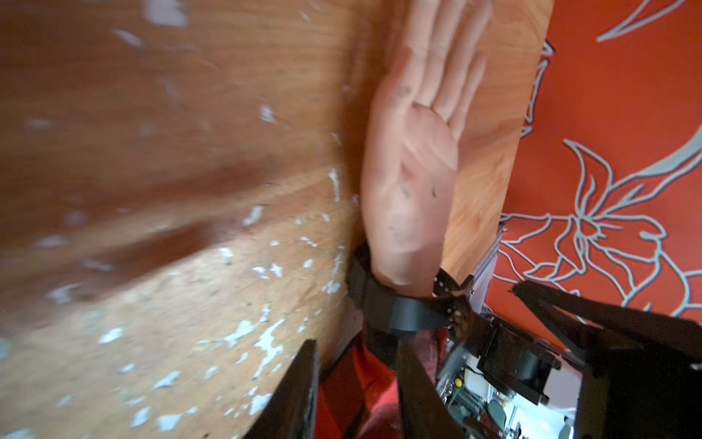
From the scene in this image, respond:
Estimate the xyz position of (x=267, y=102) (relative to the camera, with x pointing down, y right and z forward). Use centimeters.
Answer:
(-4.5, -3.9, 10.9)

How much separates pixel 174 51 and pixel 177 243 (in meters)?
0.065

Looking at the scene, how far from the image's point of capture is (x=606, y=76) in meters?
0.430

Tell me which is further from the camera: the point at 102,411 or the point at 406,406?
the point at 102,411

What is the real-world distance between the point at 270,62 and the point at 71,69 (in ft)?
0.201

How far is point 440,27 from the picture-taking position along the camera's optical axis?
0.476ft

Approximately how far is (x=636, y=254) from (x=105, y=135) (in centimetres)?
74.7

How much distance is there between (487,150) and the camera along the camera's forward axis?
35.3 cm

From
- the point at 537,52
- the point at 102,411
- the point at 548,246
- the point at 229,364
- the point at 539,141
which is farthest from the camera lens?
the point at 548,246

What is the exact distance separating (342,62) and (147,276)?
127 mm

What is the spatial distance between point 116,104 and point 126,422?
12.0 cm

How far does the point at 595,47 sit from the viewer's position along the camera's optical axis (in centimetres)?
42.8

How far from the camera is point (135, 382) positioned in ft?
0.334

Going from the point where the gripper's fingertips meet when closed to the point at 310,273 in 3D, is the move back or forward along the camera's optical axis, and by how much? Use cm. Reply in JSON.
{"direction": "forward", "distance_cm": 6.4}

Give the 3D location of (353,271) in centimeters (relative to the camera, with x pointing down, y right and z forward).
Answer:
(4.0, -0.1, 18.0)

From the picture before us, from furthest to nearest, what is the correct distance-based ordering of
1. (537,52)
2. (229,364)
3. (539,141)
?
(539,141)
(537,52)
(229,364)

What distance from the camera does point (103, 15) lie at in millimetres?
69

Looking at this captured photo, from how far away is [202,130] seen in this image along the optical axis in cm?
9.4

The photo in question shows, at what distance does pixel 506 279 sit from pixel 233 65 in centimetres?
76.7

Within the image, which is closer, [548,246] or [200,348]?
[200,348]

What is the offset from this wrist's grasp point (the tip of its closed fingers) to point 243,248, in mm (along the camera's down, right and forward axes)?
(-34, -55, 25)

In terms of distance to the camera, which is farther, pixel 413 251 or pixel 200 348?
pixel 413 251

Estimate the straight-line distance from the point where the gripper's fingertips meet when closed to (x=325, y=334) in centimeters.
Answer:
10.5

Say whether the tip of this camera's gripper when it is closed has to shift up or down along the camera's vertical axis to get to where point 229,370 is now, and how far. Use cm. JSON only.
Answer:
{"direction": "down", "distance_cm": 3.0}

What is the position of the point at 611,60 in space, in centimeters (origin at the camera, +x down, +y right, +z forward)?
(-24.4, 44.0, 42.0)

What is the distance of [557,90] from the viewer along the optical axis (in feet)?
1.572

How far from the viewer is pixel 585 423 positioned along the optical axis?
0.176m
